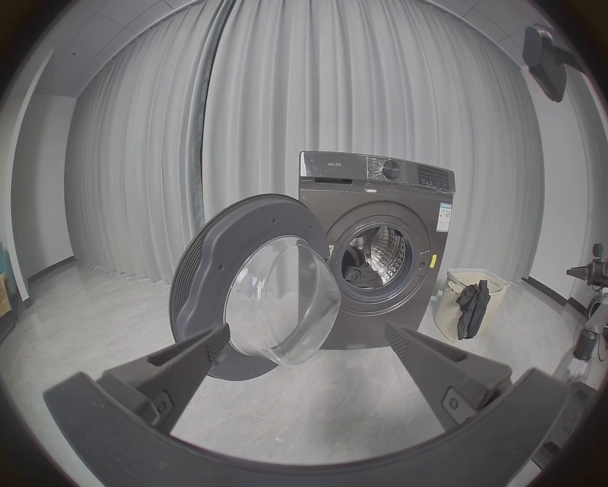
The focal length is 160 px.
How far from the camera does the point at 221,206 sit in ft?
3.173

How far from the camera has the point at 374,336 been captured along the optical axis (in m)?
0.672

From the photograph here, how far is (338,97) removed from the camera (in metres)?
0.783

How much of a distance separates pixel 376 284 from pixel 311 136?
34.47 inches

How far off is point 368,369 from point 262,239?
0.744m

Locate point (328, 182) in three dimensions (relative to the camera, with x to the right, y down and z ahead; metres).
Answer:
(0.080, -0.195, 0.511)

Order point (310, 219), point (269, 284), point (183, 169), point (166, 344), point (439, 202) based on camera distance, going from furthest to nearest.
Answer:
point (183, 169) → point (166, 344) → point (439, 202) → point (310, 219) → point (269, 284)

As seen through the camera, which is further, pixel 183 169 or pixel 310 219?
pixel 183 169

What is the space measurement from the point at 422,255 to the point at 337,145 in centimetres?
75.7

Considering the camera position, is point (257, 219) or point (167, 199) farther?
point (167, 199)

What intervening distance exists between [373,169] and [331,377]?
0.823 metres

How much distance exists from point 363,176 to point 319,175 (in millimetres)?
140

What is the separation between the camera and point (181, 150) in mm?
835

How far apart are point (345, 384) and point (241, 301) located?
2.042 ft

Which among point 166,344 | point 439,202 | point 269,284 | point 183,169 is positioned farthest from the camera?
point 183,169

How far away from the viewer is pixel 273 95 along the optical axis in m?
0.756

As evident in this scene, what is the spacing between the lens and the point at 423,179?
47.8 cm

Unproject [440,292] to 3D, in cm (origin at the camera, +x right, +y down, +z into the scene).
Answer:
(110.5, 40.3, 106.5)

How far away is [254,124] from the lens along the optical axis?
836 millimetres

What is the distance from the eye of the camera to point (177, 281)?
206 mm

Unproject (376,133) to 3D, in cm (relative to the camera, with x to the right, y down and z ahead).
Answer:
(43.3, -65.9, 82.6)

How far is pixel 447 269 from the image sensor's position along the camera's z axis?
1016mm

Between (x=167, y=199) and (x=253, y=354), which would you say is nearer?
(x=253, y=354)
